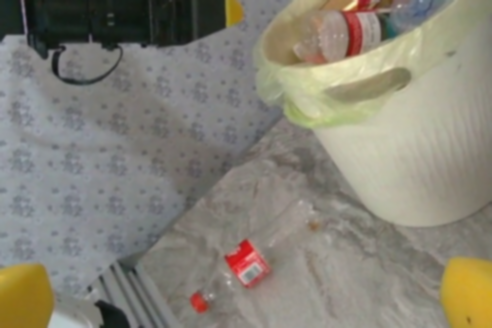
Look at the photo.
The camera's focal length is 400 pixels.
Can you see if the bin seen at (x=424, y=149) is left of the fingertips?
nope
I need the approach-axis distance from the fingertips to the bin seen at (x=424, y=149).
12.4 inches
